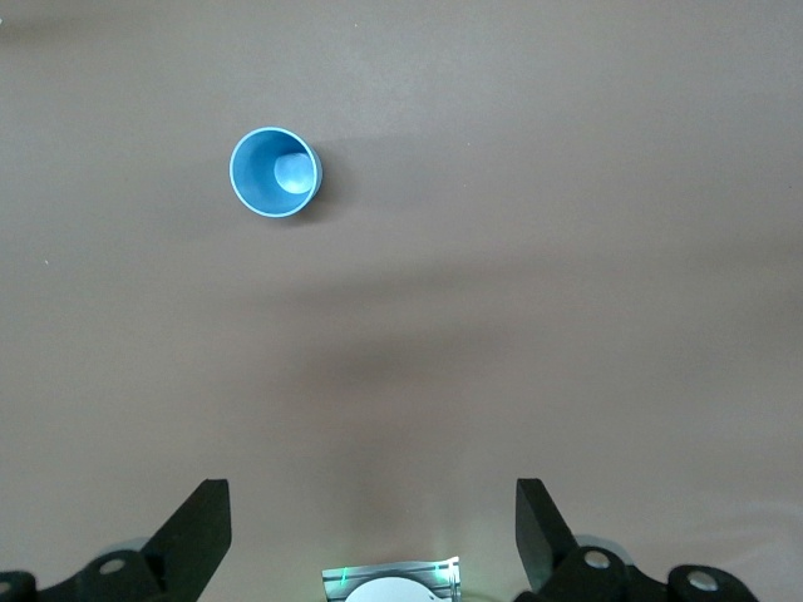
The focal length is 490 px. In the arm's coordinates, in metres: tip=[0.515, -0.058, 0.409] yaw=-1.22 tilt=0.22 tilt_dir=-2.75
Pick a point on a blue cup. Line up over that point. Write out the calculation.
Blue cup: at (274, 168)
Going straight down, the gripper lands at: (391, 250)
Error right in the picture ≈ -0.125 m
Error up in the picture ≈ 0.095 m
Picture right, in the arm's axes = (cos(yaw), sin(yaw)) = (cos(-1.22), sin(-1.22)) = (0.344, -0.939)
Picture up, in the arm's axes = (-sin(yaw), cos(yaw)) = (0.939, 0.344)
Move = error right · picture right + error up · picture up = -0.125 · (0.344, -0.939) + 0.095 · (0.939, 0.344) = (0.046, 0.150) m
New position = tip + move = (0.515, -0.058) + (0.046, 0.150) = (0.561, 0.092) m
Distance to move = √(0.046² + 0.150²) = 0.157 m
Lined up before the move (within 0.02 m)? 0.157 ≥ 0.02, so no
